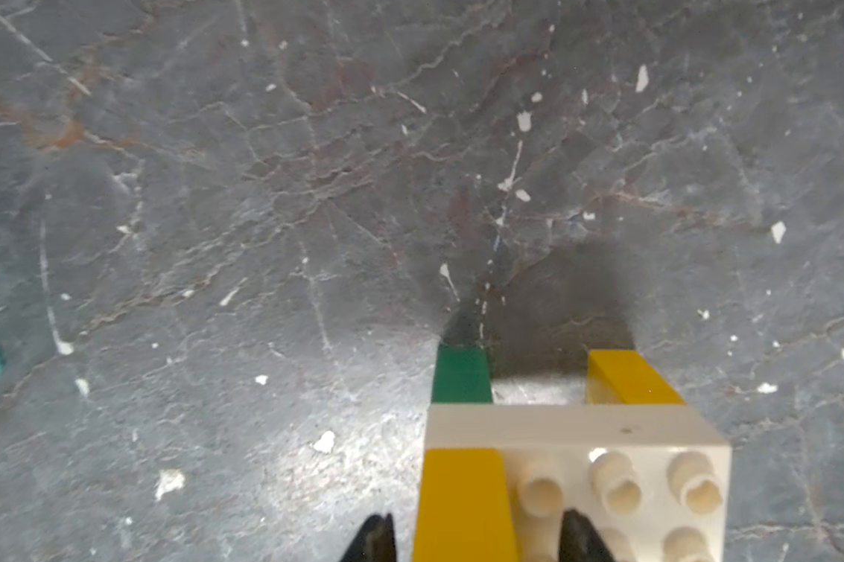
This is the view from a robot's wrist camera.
If someone viewed this photo upside down, would the green brick at column 459, row 375 look lower than the white brick at column 630, row 499 to them?
[A] yes
[B] no
Answer: A
Would 'it's to the right of the green brick at column 459, row 375' be a correct hint for locating the white brick at column 630, row 499 in this photo?
[A] yes
[B] no
Answer: A
If the box drawn around the white brick at column 630, row 499 is expanded until it covers the green brick at column 459, row 375 too, which vertical edge of the box stays where it was, the right or left one?
[A] right
[B] left
Answer: A
